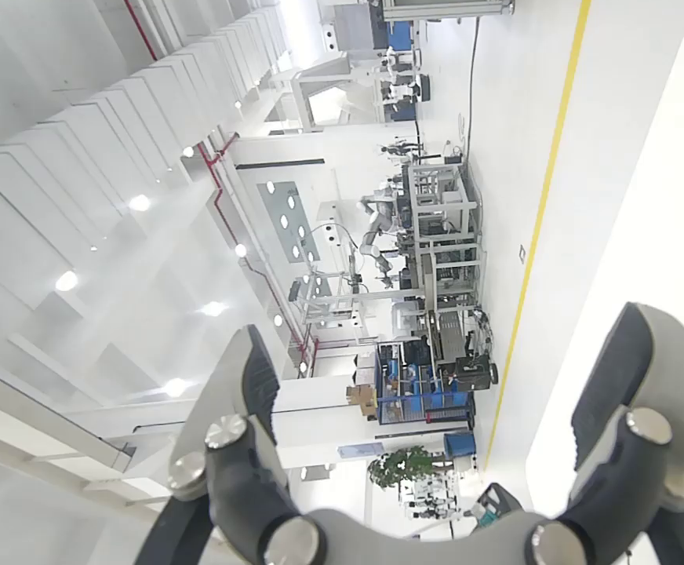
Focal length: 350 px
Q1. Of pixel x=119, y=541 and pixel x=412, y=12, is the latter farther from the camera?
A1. No.

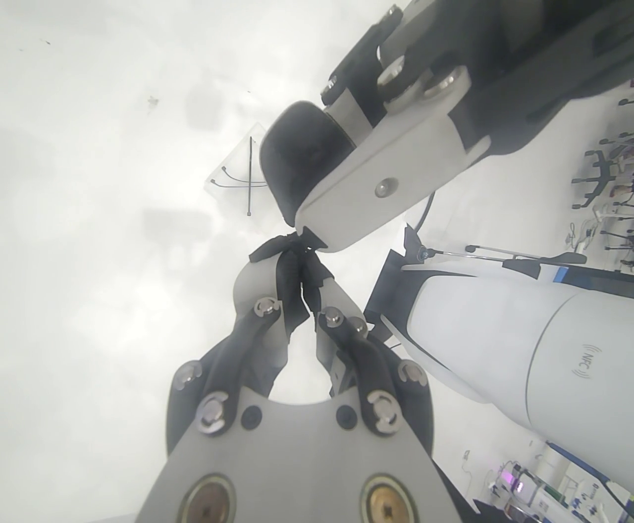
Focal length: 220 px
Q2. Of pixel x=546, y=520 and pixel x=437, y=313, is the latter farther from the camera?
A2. No.

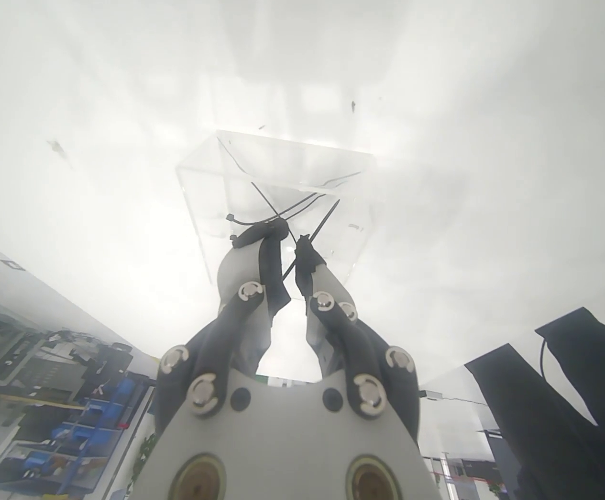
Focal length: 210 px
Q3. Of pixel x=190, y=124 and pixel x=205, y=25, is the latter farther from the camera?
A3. No.

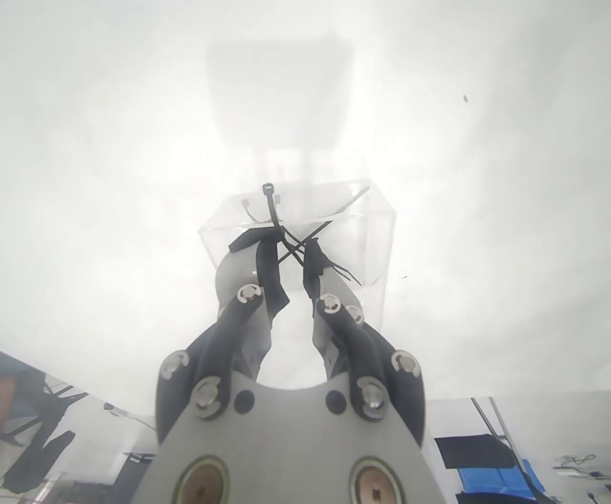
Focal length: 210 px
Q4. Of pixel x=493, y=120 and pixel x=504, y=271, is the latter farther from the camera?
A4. Yes.

